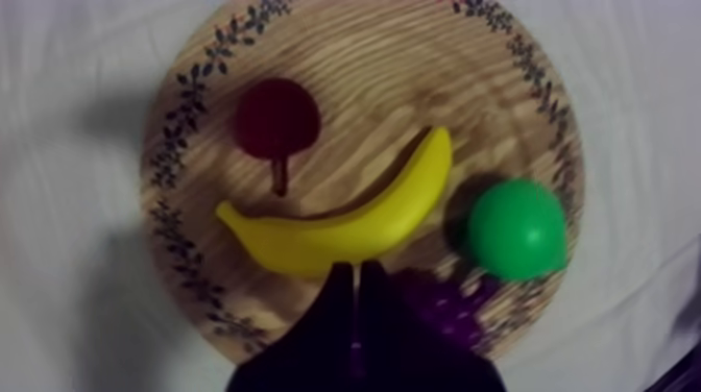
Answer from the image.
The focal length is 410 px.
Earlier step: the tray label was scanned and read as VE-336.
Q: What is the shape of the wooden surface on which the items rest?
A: Round
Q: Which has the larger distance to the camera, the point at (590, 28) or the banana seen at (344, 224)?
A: The point at (590, 28)
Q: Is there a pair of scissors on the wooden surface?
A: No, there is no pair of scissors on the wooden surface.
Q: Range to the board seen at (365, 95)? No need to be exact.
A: 27 cm
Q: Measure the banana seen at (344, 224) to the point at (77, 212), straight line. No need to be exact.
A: 20 cm
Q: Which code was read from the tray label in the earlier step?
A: VE-336
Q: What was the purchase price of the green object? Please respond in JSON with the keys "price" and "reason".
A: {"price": null, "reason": "The price cannot be determined from the photo."}
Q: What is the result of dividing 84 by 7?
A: The result of dividing 84 by 7 is 12.
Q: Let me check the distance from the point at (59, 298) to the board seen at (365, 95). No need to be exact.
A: 29 cm
